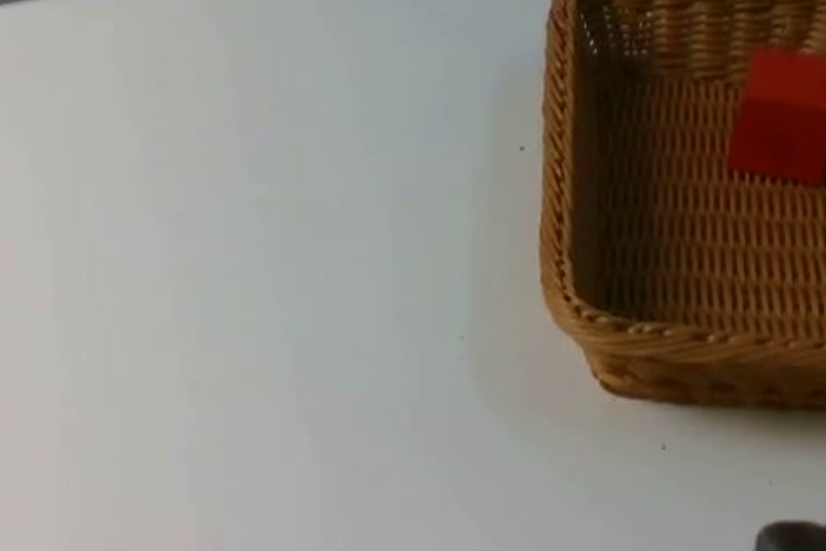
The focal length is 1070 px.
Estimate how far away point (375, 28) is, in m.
0.71
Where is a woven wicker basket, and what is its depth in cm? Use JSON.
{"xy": [702, 362], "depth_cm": 45.0}
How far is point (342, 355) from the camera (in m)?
0.51
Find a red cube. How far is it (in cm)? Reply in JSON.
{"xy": [790, 114], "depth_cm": 55.6}
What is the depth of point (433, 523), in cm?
45.1
